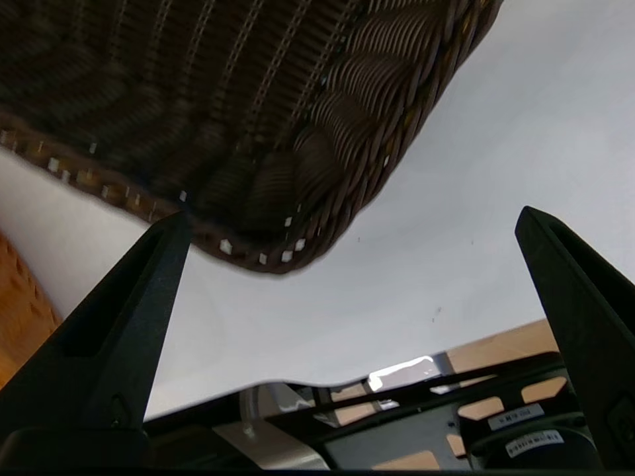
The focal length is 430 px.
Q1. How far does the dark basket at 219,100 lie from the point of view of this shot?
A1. Approximately 23.9 cm.

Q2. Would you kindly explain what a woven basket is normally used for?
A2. It is normally used for holding or carrying things.

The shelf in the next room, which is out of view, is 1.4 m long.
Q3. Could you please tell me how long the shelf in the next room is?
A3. The shelf in the next room is 1.4 m long.

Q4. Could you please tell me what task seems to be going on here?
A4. Possibly reaching toward a tabletop

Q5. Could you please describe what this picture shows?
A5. A wrist or gripper camera looks down past two black fingers at a dark brown woven basket on a white surface, with part of an orange item at the left edge and some dark equipment at the bottom.

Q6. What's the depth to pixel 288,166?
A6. Approximately 23.3 cm.

